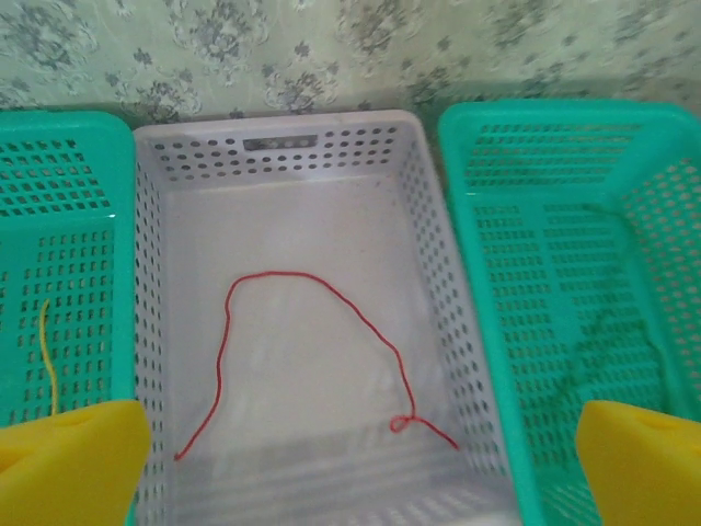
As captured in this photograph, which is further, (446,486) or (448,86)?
(448,86)

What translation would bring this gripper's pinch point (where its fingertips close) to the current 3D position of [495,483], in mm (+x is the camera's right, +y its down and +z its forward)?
(99, 123, 213)

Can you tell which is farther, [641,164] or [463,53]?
[641,164]

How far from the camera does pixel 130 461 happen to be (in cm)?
8.8

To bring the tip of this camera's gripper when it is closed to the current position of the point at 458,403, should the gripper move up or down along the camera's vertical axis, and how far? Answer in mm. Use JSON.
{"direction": "down", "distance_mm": 82}

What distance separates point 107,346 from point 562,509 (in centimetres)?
38.7

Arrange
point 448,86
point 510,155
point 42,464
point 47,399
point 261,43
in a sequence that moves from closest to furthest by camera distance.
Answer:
point 42,464, point 261,43, point 47,399, point 448,86, point 510,155

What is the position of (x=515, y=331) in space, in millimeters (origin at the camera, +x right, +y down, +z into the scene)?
(152, 65, 409)

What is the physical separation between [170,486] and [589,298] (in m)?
0.414

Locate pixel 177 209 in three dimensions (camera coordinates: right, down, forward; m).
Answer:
(-0.173, -0.052, 0.416)

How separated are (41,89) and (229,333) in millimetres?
236

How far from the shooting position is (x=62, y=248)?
15.24 inches

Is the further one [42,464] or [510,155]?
[510,155]

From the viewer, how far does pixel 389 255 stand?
423 mm

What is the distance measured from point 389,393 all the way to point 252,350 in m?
0.125

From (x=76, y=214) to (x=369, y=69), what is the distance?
29.6 centimetres

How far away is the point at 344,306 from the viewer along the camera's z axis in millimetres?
399

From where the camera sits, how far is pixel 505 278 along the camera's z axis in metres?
0.429

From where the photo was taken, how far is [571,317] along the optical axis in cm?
42.1

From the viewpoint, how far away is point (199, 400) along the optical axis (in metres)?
0.353

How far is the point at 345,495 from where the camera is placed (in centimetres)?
34.0

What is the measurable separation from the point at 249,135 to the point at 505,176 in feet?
0.855

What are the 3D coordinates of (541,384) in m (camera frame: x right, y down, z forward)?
(0.170, 0.110, 0.391)

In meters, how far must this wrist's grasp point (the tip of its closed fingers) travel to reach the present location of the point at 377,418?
0.289

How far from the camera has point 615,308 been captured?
429mm

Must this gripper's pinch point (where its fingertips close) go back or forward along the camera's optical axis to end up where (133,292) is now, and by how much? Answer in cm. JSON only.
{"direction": "forward", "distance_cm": 18.9}

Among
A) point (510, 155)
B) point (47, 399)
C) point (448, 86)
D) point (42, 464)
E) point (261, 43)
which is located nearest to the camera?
point (42, 464)
